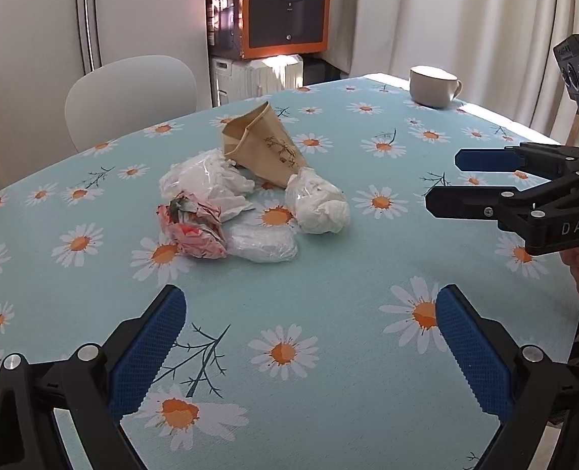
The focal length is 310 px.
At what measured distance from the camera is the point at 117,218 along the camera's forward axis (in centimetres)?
28.6

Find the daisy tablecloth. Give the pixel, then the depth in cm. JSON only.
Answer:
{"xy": [361, 357], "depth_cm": 18.3}

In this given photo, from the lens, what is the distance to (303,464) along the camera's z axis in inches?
5.27

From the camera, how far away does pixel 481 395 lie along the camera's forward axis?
0.070 m

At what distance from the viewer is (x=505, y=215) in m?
0.129

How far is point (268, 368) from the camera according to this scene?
180 millimetres

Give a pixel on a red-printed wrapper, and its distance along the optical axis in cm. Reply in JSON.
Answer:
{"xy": [194, 226], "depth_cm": 22.7}

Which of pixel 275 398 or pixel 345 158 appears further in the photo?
pixel 345 158

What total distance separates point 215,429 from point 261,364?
0.052m

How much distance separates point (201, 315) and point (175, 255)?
0.066m

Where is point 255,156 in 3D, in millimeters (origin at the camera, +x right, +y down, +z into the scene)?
(-33, -76, 297)

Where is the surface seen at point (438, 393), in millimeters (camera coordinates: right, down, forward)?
(89, 101, 159)

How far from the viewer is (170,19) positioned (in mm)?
937

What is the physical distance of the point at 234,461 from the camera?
13.4cm

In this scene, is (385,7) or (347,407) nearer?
(347,407)

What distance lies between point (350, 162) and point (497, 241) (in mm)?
194

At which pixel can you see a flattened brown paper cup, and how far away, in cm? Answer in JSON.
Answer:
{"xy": [267, 152], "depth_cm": 30.0}

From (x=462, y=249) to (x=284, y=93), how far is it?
1.556ft

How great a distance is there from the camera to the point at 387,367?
0.580ft

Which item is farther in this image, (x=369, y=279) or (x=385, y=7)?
(x=385, y=7)
